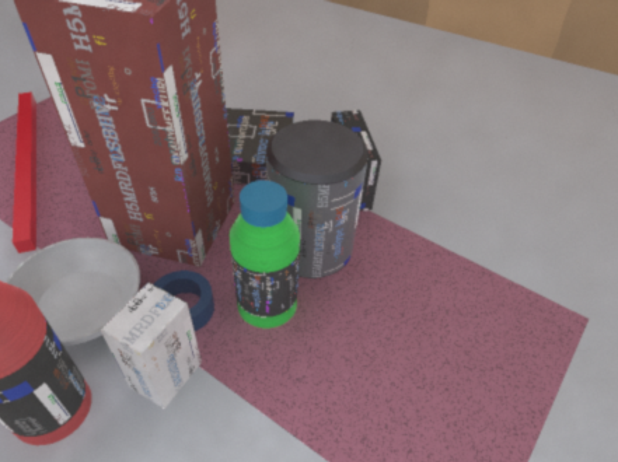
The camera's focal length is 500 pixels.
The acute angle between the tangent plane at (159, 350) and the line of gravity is 0 deg.
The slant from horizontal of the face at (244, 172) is 90 deg.
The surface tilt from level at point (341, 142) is 0 deg.
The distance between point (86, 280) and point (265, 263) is 172 millimeters.
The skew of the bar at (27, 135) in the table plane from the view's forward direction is 22 deg.
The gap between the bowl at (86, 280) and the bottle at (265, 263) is 73 millimeters.
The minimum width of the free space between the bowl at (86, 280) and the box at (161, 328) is 31 millimeters.
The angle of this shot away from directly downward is 45 deg.
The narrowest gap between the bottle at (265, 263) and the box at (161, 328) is 48 millimeters.
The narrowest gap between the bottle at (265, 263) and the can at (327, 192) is 9 millimeters.
